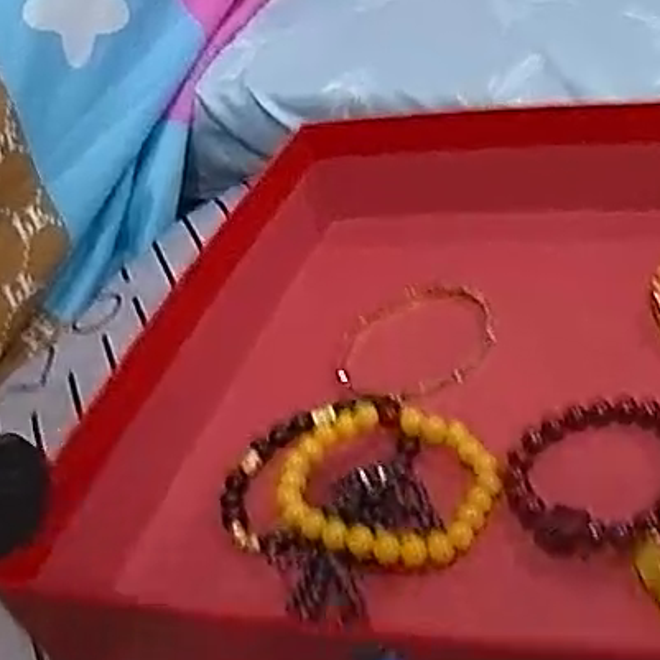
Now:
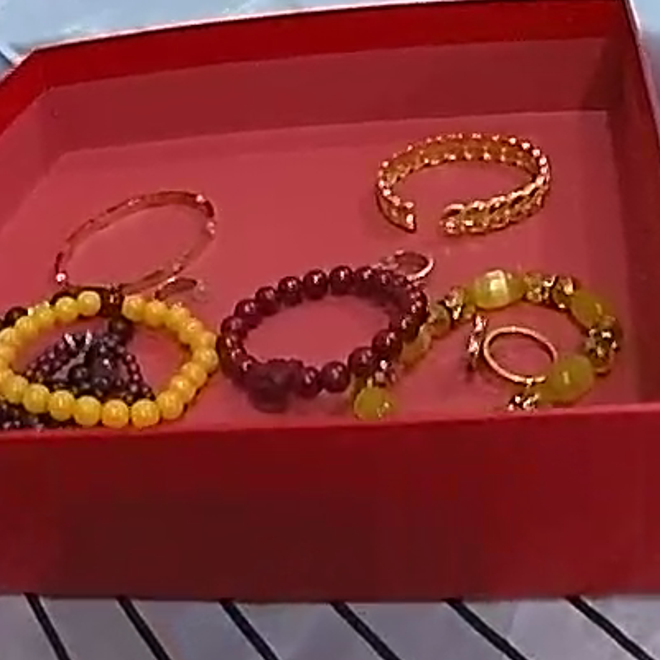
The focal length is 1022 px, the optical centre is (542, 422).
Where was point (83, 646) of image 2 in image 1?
out of view
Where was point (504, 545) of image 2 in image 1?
out of view
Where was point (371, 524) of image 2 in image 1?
out of view
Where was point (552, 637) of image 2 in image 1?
out of view
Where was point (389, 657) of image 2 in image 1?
out of view
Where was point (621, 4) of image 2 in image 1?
out of view
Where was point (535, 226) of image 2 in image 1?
out of view
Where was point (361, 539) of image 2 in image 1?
out of view
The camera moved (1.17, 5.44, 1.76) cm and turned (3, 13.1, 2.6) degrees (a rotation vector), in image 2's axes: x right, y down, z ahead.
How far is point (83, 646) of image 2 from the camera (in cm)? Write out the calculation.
In image 1: out of view, so can't triangulate
Depth by eye ≈ 19.9 cm
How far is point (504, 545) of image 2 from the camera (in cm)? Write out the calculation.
In image 1: out of view, so can't triangulate
Depth by eye ≈ 19.4 cm
